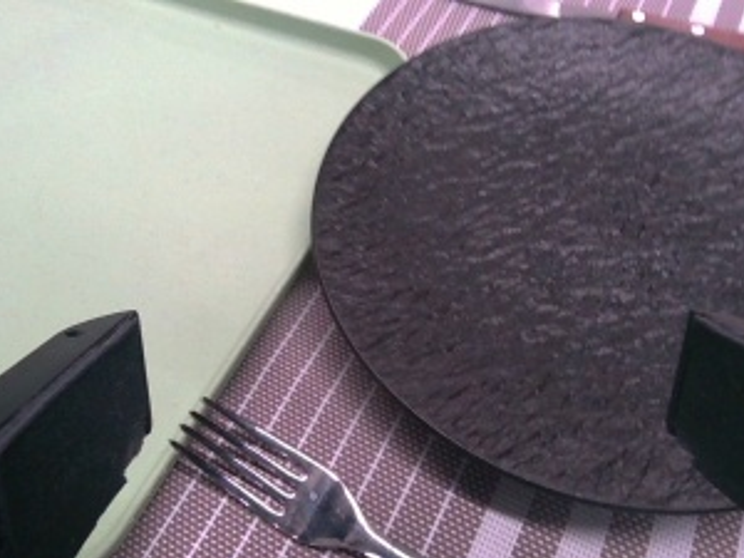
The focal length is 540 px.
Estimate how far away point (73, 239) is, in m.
0.23
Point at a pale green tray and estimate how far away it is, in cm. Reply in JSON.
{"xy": [80, 140], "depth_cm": 26.0}
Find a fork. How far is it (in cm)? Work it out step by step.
Pixel: (308, 504)
Edges: (310, 545), (346, 491)
Apparent size = √((346 − 310)² + (545 − 491)²) = 65 px
Real size ≈ 1.9 cm
Depth = focal length × real size ÷ apparent size = 540 × 1.9 ÷ 65 = 15.8 cm
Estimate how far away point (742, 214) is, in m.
0.20
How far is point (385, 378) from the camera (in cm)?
16.7
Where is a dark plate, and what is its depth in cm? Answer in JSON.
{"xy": [589, 179], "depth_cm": 21.3}
